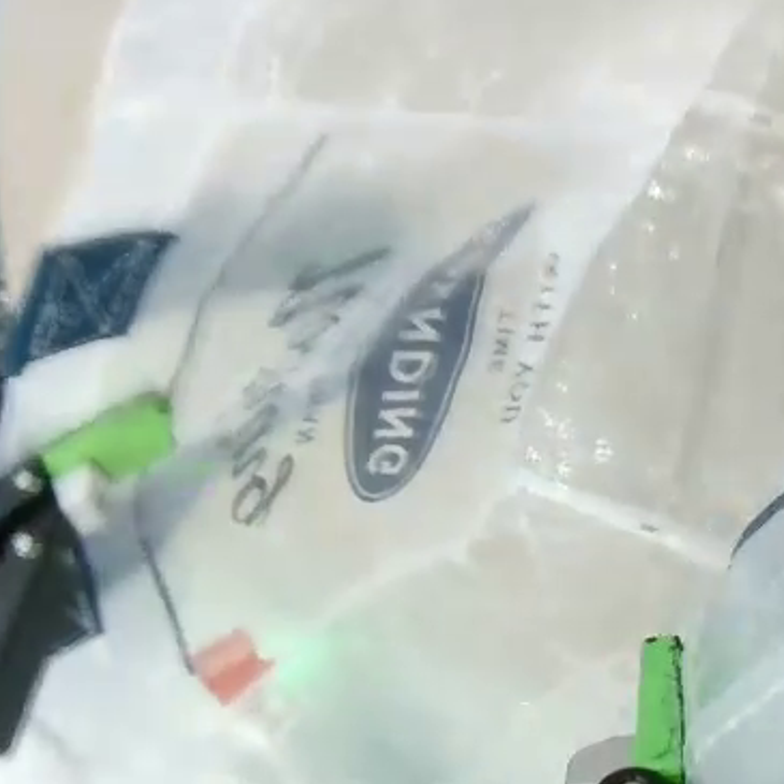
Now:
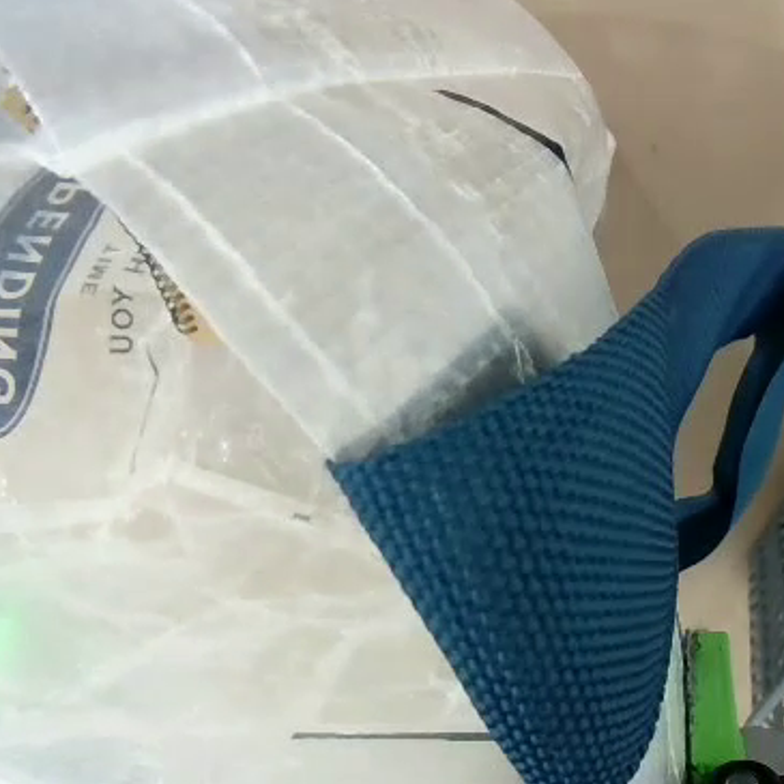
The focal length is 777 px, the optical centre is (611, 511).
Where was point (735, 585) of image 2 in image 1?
out of view
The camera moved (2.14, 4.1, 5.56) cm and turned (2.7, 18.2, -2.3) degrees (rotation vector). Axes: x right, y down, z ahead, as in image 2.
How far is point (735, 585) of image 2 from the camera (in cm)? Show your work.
Match in image 1: out of view, so can't triangulate
Depth ≈ 38.6 cm
